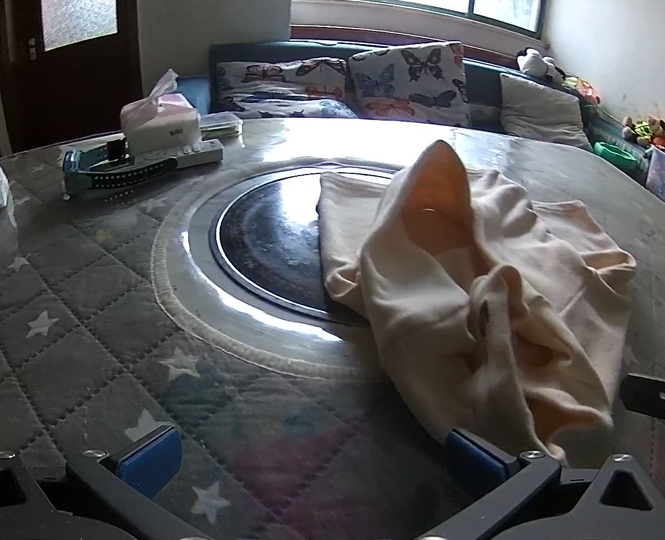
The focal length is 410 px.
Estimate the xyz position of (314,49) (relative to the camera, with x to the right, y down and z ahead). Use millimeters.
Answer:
(-78, -1109, 1831)

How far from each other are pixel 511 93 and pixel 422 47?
23.82 inches

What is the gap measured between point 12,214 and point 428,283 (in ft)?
1.330

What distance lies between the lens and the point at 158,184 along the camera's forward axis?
37.5 cm

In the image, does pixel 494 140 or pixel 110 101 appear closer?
pixel 494 140

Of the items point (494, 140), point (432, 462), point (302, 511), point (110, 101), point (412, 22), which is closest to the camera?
point (302, 511)

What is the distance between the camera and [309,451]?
15.8cm

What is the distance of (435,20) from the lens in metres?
2.405

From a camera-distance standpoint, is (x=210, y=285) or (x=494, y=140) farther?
(x=494, y=140)

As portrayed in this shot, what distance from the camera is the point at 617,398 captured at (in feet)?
0.624

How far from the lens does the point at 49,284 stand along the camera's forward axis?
0.237m

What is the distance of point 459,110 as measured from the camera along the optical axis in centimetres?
196.6

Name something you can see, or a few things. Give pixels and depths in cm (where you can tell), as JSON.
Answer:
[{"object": "cream garment", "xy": [464, 275]}, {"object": "grey quilted star cover", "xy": [36, 329], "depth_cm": 20.1}, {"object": "tissue box", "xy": [158, 121], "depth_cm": 40.6}, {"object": "blue strap", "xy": [120, 170], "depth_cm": 35.9}, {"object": "dark glass turntable", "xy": [268, 240]}]

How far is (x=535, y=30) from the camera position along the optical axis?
2.624m

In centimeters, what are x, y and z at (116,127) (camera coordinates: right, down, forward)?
(-117.0, -83.5, 195.6)

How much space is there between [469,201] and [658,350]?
18.7cm

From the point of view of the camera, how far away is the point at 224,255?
28.1 cm

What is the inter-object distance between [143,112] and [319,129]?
24.4 centimetres
